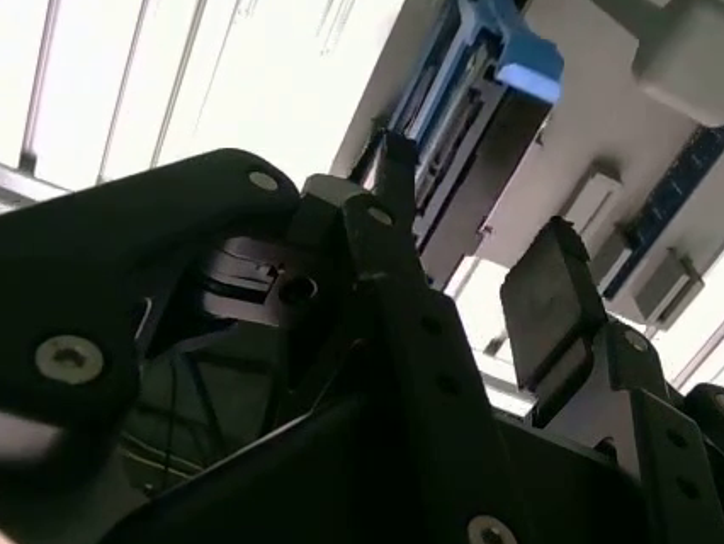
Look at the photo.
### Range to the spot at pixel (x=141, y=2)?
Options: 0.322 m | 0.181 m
0.322 m

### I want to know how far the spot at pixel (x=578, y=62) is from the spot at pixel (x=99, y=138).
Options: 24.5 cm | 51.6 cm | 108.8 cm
24.5 cm

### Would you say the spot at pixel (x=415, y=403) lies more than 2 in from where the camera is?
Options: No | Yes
Yes

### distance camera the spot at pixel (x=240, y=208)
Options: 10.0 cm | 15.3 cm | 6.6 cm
10.0 cm

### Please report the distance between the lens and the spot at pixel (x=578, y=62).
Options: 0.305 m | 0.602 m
0.305 m

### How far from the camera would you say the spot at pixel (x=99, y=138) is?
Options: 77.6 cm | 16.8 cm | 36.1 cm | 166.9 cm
36.1 cm

